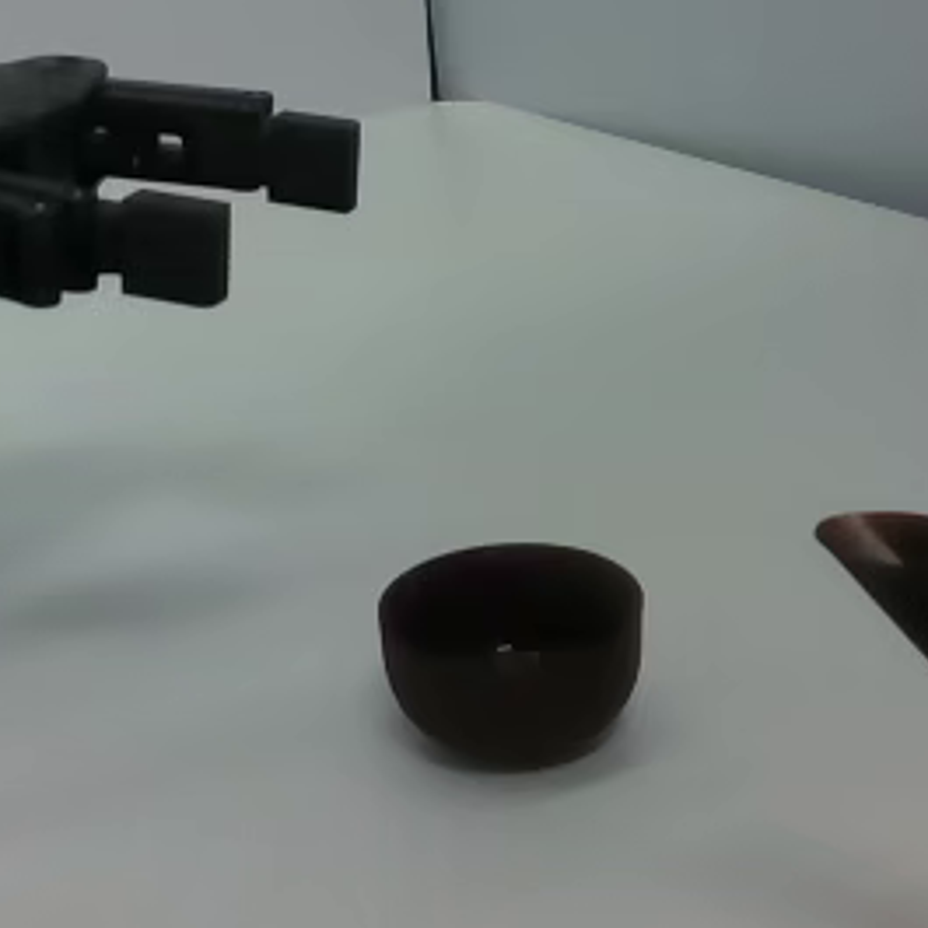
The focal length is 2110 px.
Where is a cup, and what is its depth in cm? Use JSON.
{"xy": [513, 653], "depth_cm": 39.4}
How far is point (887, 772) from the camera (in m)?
0.390
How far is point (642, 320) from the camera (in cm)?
64.9
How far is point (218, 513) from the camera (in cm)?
53.1
